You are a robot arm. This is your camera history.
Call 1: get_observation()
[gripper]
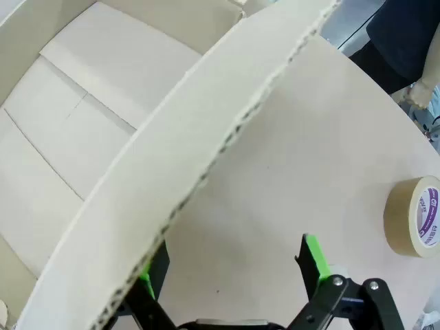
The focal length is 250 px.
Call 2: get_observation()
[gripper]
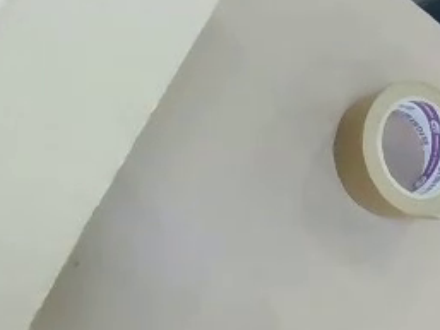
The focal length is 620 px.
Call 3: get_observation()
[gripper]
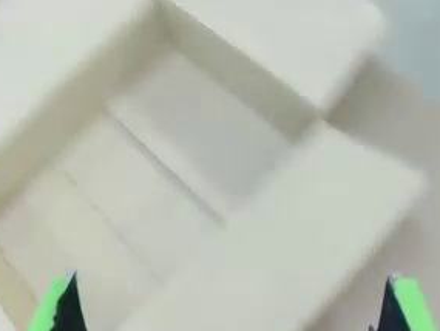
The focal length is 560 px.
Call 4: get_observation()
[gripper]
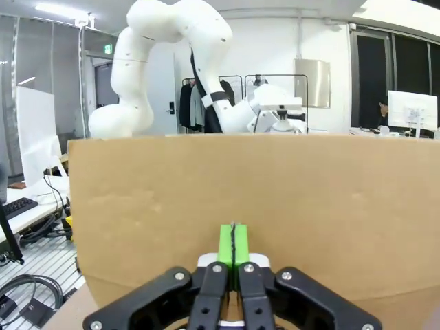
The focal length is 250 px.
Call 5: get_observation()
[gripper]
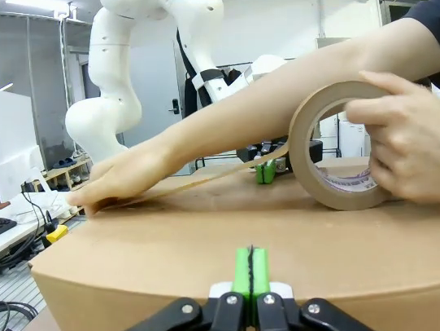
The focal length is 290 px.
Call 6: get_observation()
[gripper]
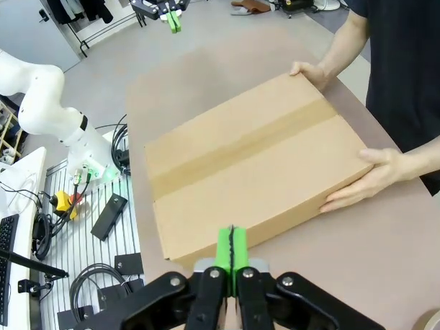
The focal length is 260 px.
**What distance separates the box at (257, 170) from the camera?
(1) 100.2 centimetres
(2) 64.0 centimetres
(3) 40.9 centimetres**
3

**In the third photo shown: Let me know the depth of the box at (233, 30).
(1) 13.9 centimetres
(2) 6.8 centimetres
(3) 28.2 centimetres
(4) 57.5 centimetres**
4

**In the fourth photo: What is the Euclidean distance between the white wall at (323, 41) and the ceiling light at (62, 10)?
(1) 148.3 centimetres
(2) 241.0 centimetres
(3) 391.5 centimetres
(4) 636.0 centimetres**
3

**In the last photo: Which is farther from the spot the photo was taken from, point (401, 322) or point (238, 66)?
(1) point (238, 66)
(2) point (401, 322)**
1

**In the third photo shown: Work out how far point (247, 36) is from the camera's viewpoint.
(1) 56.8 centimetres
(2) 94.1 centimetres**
1

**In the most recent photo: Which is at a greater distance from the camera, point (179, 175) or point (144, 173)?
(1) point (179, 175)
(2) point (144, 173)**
2

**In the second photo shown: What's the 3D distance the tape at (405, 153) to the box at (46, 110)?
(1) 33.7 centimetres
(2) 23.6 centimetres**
1

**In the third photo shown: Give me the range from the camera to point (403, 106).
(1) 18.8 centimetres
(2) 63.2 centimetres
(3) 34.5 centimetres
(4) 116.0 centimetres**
2

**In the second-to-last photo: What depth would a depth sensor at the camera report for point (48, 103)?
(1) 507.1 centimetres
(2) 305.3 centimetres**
2

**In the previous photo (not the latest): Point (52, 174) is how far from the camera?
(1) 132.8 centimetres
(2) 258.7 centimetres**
2

